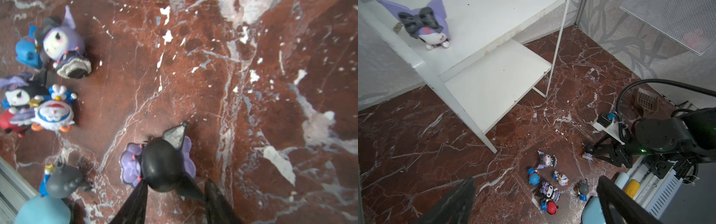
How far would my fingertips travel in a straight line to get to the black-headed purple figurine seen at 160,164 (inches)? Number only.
0.8
